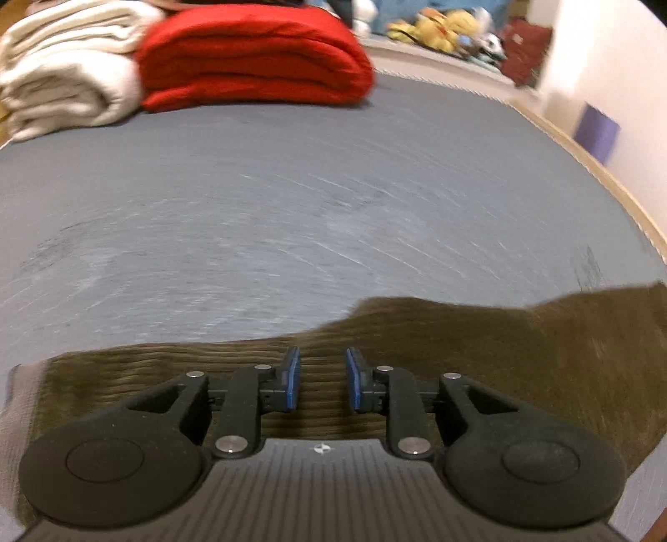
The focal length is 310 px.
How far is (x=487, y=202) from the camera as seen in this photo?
46.5cm

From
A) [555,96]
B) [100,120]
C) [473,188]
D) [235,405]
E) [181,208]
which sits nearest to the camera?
[235,405]

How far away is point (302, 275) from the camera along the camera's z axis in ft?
1.047

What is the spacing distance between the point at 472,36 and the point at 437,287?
1491 mm

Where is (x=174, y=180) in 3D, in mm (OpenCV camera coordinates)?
(-230, -149, 417)

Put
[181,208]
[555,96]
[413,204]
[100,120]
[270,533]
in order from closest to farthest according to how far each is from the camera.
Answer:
[270,533] < [181,208] < [413,204] < [100,120] < [555,96]

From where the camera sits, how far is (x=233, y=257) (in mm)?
325

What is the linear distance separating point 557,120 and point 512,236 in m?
1.336

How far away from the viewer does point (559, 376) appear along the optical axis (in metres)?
0.200

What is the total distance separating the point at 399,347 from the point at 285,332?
10.9 cm

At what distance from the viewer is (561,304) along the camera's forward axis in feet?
0.811

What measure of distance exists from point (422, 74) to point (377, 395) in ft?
4.589

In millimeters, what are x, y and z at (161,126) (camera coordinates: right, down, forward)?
(-368, -341, 562)

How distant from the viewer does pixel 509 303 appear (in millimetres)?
322

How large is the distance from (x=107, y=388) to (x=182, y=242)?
20.4cm

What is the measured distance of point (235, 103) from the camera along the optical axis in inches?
26.20

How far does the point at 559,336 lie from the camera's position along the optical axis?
8.83 inches

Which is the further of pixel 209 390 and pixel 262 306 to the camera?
pixel 262 306

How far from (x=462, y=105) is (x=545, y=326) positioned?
1.000 m

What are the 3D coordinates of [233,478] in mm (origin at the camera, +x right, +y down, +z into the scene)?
(-18, 38, 49)

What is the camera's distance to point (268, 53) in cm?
55.5

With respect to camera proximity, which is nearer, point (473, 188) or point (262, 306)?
point (262, 306)

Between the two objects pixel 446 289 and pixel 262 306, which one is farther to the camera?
pixel 446 289
